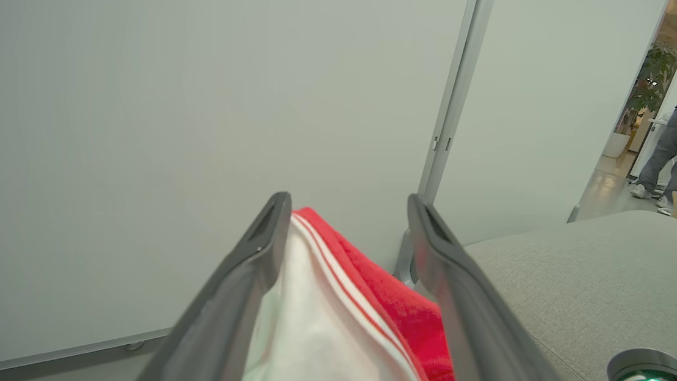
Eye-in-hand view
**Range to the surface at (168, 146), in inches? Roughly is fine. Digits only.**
18

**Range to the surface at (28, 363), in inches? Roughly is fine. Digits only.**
19

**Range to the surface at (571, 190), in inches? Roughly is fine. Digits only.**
48

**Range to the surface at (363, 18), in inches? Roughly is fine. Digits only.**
21

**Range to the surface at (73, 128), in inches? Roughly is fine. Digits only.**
16

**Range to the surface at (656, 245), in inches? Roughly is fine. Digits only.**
25

